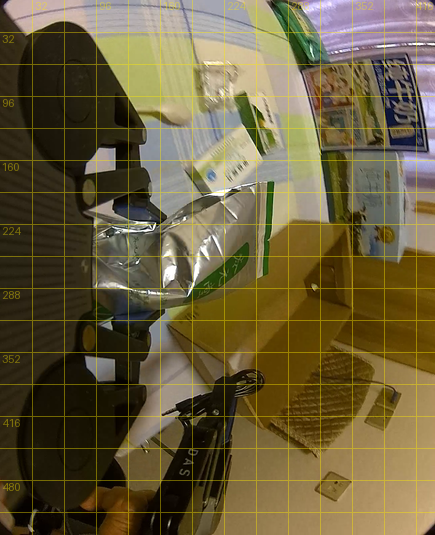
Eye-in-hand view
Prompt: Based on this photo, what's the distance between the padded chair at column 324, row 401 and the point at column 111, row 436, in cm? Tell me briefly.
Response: Looks like 87.0cm.

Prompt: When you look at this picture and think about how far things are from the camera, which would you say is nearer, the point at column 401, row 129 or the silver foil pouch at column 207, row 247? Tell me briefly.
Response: The silver foil pouch at column 207, row 247.

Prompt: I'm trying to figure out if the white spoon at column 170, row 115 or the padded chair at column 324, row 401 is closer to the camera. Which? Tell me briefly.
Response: The white spoon, it seems.

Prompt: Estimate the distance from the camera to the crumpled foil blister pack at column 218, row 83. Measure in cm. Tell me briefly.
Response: 31.5cm, roughly.

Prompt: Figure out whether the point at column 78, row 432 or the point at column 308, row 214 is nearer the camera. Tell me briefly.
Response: The point at column 78, row 432.

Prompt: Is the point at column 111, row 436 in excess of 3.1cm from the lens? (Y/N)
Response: Y

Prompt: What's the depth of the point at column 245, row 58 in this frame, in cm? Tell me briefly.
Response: 34.6cm from the camera.

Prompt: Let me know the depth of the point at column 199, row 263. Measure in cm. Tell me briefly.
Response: The depth is 13.1cm.

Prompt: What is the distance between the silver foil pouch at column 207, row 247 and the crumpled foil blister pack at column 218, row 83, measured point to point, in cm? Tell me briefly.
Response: Roughly 32.9cm.

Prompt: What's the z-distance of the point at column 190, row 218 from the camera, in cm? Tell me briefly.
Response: 13.1cm from the camera.

